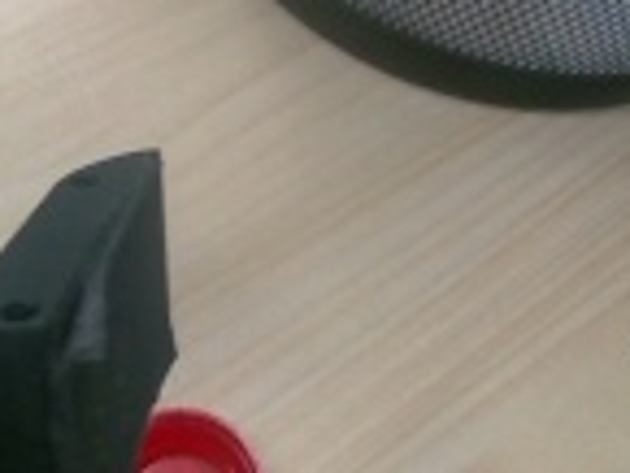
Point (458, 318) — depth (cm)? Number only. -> 22.2
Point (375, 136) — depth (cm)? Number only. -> 24.8
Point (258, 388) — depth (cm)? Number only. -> 20.5
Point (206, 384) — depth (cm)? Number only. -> 20.4
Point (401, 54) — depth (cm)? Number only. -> 25.5
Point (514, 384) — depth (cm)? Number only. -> 21.5
